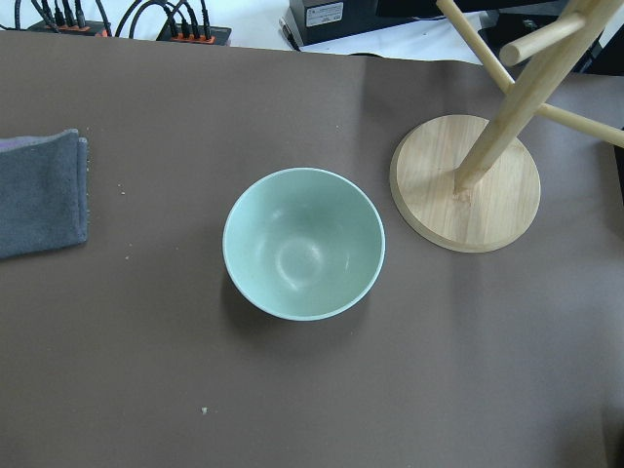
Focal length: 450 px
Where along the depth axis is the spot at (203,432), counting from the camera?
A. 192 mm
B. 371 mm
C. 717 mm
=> B.
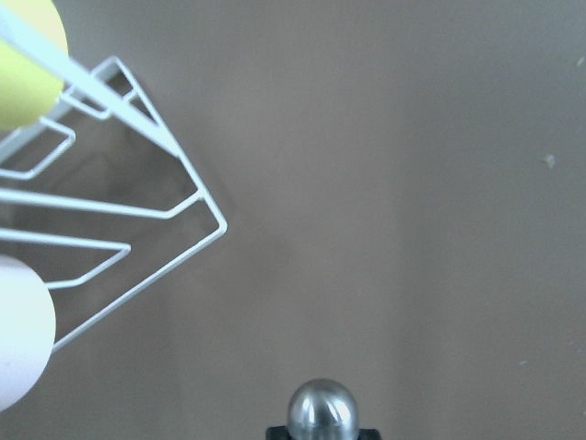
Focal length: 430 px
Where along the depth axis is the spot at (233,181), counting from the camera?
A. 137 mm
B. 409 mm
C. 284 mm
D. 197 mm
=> C.
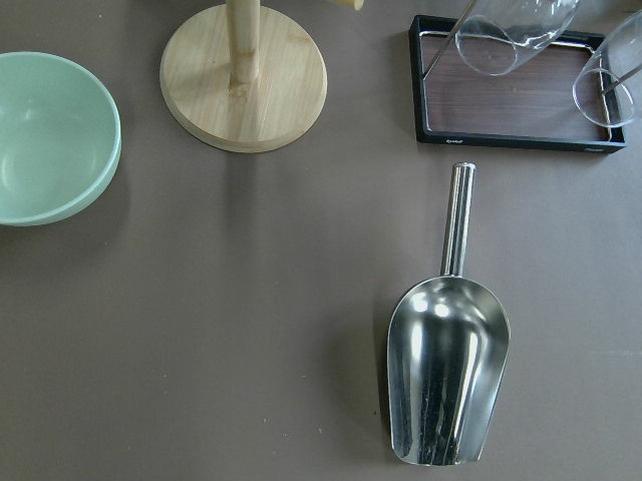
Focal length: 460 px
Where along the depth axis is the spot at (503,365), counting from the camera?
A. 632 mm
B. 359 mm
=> B.
